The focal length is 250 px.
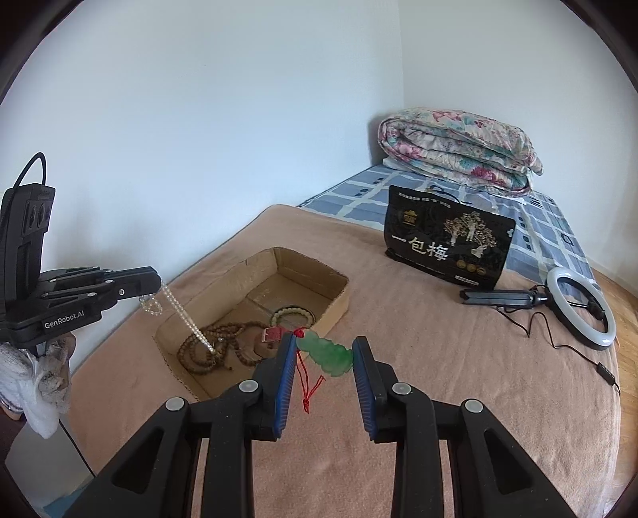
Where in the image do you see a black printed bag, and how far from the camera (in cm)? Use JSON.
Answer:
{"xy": [447, 243], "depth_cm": 38.5}

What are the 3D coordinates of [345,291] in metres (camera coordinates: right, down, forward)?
(0.034, 0.020, 0.337)

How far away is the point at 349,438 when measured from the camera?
0.233 metres

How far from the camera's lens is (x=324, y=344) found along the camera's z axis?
12.1 cm

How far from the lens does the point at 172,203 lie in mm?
422

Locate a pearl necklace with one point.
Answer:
(180, 309)

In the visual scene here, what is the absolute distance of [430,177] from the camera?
920 mm

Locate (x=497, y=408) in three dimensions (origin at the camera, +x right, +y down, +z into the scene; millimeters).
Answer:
(233, 173, 225)

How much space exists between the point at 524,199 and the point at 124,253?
4.732 feet

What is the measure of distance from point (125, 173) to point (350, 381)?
0.507m

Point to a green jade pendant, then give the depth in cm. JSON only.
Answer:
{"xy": [327, 353], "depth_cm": 11.8}

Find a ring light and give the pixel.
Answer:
(582, 309)

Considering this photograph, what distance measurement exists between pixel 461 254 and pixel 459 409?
0.374m

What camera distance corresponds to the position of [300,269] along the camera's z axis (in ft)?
1.364

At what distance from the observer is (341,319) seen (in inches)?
14.64

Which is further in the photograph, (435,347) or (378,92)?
(378,92)

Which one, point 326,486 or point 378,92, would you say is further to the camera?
point 378,92

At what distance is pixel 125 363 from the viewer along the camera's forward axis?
30.5 centimetres

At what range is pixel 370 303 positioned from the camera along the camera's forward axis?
1.294ft

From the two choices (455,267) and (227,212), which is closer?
(455,267)

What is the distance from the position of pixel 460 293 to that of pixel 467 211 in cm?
14.2

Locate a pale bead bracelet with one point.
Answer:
(293, 310)

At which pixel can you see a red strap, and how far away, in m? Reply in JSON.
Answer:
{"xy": [273, 334], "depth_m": 0.285}
